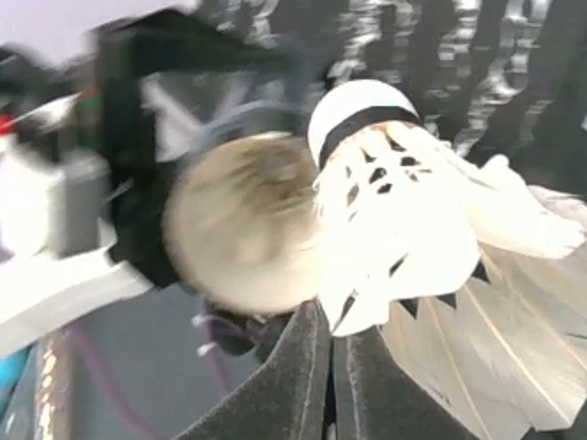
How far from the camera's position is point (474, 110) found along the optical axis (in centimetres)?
52.2

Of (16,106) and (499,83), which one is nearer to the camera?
(16,106)

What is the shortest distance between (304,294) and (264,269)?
17mm

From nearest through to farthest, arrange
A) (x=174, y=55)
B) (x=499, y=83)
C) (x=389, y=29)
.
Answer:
1. (x=174, y=55)
2. (x=499, y=83)
3. (x=389, y=29)

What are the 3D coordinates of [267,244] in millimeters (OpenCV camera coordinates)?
(-9, 9, 274)

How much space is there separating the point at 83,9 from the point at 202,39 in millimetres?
445

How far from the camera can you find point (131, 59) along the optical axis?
1.193ft

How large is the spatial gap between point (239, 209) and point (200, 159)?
25mm

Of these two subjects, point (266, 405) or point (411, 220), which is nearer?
point (266, 405)

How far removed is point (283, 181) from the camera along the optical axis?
0.884 ft

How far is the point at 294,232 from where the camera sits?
0.27 metres

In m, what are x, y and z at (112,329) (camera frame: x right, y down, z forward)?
(-0.190, 0.116, 0.822)

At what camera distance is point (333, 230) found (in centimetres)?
14.5

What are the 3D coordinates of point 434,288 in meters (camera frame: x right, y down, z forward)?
(0.023, 0.011, 0.122)

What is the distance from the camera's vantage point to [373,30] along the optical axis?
601 mm

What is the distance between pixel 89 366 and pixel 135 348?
88mm

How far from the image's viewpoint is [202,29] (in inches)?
16.91

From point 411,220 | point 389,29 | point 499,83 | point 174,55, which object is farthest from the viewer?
point 389,29

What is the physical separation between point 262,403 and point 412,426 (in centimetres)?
1.8

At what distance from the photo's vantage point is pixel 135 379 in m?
0.78

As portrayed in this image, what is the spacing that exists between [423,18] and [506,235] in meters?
0.46

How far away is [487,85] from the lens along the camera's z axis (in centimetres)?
51.6

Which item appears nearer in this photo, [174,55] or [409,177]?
[409,177]
